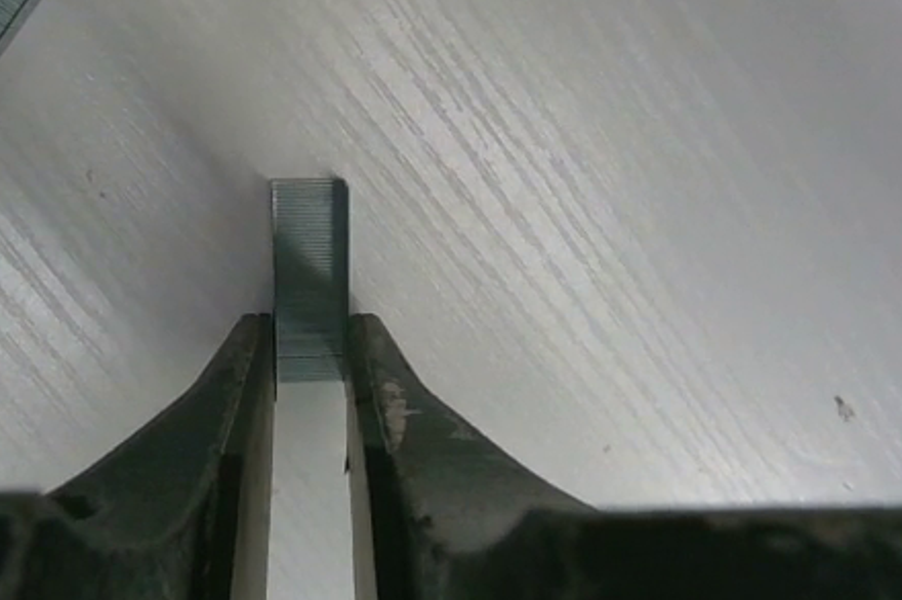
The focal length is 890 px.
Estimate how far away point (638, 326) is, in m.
0.16
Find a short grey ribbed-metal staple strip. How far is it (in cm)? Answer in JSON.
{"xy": [310, 250], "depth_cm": 14.9}
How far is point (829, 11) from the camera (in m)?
0.15
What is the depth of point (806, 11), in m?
0.15
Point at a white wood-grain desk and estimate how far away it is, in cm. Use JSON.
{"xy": [712, 97], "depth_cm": 15.1}
